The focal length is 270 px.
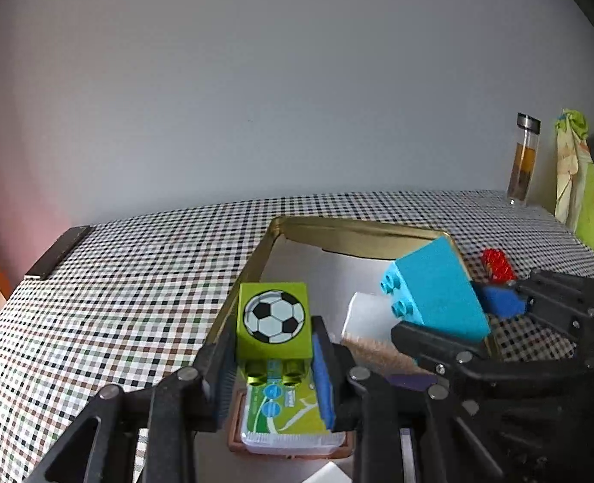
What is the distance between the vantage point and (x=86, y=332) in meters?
0.198

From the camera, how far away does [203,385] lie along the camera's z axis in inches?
2.70

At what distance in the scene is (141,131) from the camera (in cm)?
36.8

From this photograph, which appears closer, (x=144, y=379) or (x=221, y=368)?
(x=221, y=368)

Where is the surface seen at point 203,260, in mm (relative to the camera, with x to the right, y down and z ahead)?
(-113, 22, 305)

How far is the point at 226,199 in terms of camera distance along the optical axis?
462 mm

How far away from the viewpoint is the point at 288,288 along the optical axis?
0.118 m

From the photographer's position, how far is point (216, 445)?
0.405 feet

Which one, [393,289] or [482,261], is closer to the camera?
[393,289]

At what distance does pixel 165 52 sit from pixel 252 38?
0.143 m

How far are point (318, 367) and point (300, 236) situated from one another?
0.209 meters

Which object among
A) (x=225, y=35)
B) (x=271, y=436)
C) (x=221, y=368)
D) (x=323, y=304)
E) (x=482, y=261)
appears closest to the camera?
(x=221, y=368)

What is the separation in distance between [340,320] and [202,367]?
0.518 feet

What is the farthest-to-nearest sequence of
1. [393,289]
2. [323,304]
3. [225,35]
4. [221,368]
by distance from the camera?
[225,35]
[323,304]
[393,289]
[221,368]

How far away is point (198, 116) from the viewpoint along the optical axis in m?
0.375

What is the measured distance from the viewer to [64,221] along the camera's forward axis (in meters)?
0.415

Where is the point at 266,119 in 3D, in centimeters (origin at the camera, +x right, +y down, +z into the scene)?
(-4.6, -20.0, 39.5)

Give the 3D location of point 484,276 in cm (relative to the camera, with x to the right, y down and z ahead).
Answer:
(23.5, 3.9, 26.5)

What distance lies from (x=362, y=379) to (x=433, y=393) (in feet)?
0.080

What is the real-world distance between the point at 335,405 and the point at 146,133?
470 mm

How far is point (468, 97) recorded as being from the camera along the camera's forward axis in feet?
1.283

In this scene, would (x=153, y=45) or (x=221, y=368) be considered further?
(x=153, y=45)

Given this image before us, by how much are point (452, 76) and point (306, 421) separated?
57.1cm
